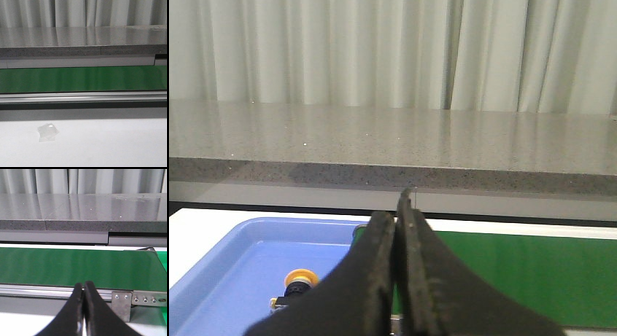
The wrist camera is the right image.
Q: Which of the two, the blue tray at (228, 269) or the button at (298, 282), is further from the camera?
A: blue tray
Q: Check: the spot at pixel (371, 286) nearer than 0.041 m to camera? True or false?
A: False
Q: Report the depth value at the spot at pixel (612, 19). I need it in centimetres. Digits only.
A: 106.3
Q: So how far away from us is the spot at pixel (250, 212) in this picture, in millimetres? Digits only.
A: 640
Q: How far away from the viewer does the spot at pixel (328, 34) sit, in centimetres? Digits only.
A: 116.8
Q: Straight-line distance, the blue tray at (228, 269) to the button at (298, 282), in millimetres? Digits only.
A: 132
